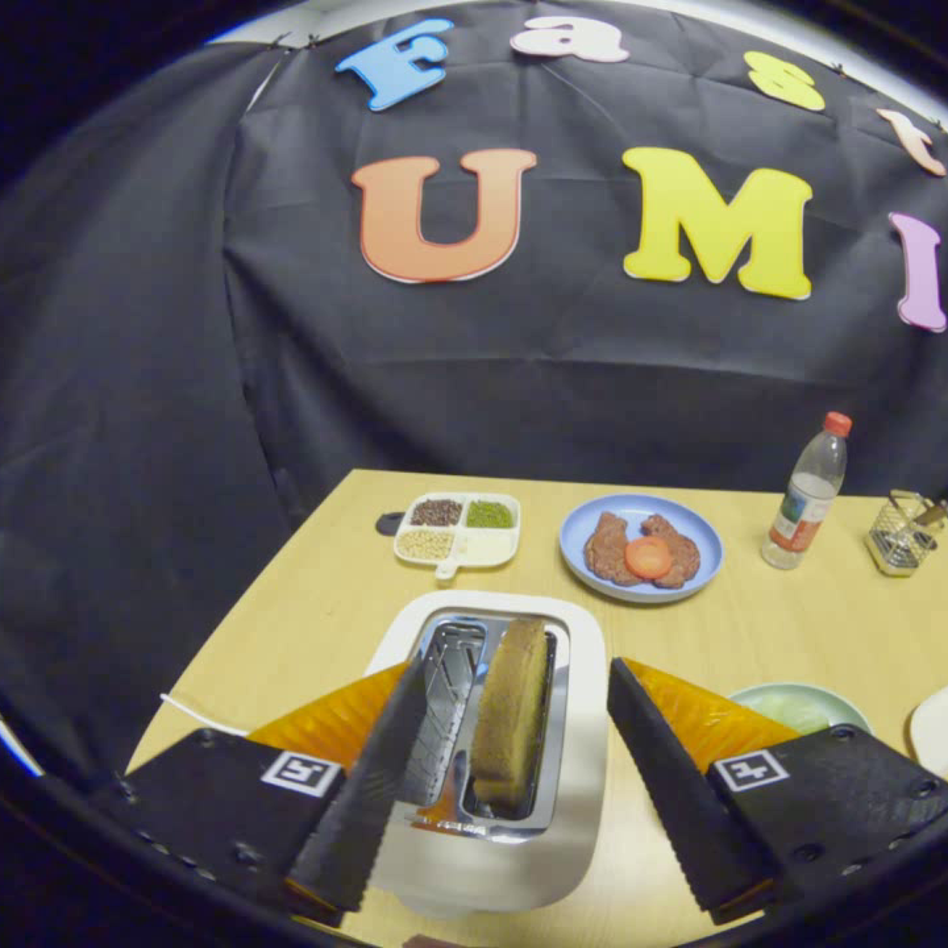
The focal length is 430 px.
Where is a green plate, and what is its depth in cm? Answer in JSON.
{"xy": [799, 709], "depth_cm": 26.2}
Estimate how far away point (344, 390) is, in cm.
71.8
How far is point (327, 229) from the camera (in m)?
0.567
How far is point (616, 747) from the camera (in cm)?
27.1
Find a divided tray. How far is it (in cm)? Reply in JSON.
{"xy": [458, 529], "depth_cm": 53.3}
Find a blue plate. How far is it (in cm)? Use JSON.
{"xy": [640, 547], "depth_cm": 49.8}
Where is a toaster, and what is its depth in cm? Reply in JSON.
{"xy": [578, 737], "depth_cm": 14.8}
